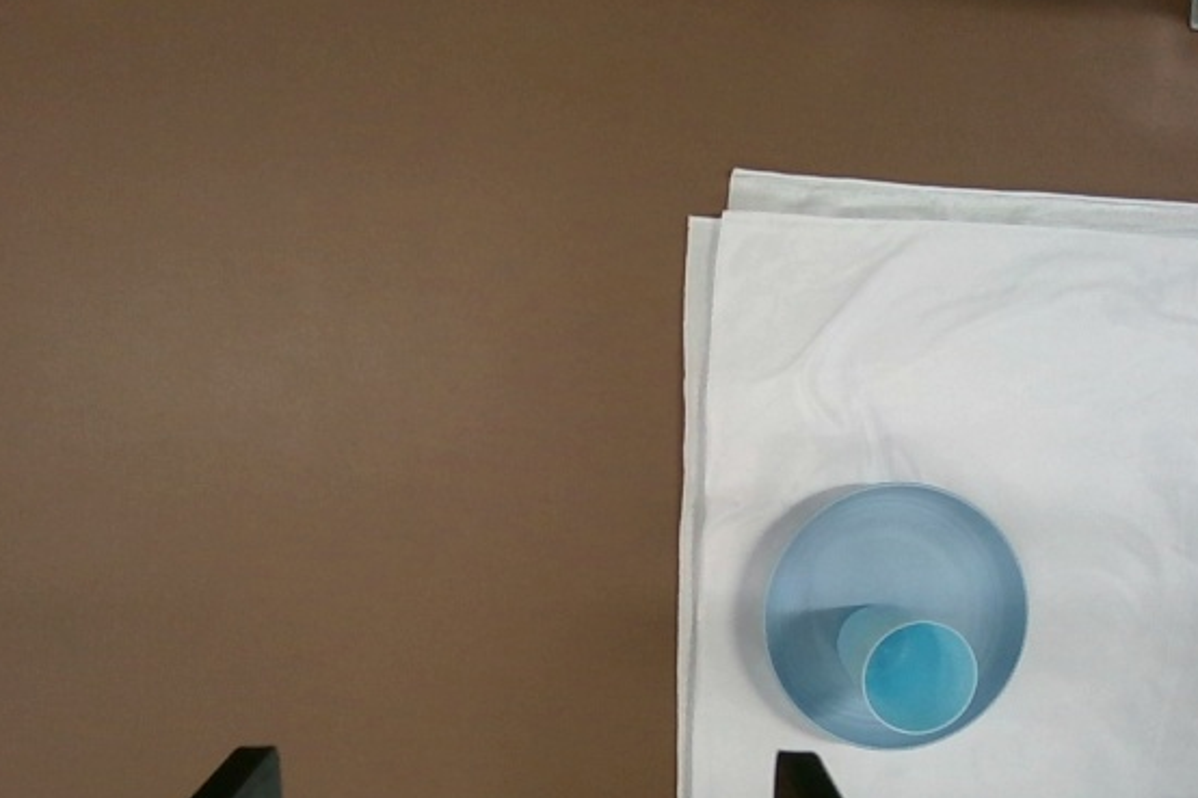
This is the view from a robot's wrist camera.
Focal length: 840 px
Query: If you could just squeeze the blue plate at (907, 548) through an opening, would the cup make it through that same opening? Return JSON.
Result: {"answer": "yes"}
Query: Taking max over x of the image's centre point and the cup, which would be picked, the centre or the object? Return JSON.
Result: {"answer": "the object"}
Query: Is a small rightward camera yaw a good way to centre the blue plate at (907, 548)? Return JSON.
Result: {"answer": "yes"}
